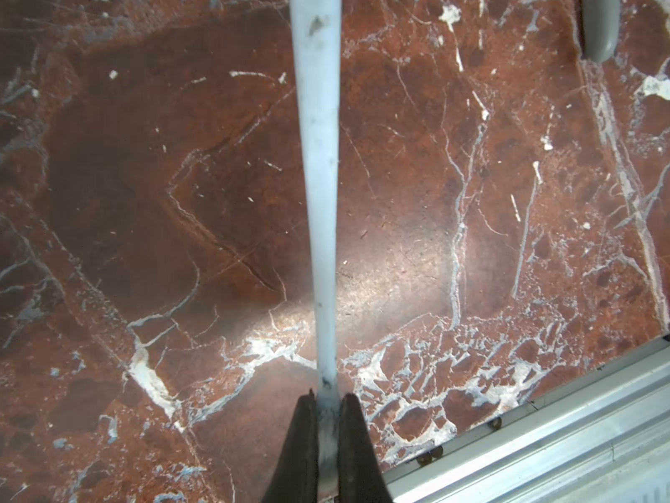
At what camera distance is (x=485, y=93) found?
0.144 meters

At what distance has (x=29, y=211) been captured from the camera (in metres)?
0.119

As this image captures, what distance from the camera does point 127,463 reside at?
0.493 ft

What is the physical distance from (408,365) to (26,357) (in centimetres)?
19.5

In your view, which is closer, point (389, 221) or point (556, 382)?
point (389, 221)

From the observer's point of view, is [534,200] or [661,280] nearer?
[534,200]

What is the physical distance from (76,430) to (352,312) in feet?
0.502

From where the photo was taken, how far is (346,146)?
137 mm

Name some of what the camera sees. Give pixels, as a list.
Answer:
- pale blue plastic toothbrush (319, 173)

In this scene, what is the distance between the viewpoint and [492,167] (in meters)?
0.153

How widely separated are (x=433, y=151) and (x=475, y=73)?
4.0 cm

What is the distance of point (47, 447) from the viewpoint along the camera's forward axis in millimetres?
141

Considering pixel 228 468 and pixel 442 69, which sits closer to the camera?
pixel 442 69

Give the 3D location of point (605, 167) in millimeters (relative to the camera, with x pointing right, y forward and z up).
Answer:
(156, 165, 45)

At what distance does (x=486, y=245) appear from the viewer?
16.2 cm

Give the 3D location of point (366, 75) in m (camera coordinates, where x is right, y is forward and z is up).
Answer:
(0.014, 0.132, 0.077)

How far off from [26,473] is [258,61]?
224 millimetres

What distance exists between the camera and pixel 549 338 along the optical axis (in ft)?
0.602
